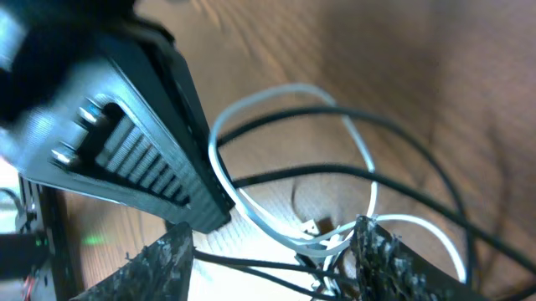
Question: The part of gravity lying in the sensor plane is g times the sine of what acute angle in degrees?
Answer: 32

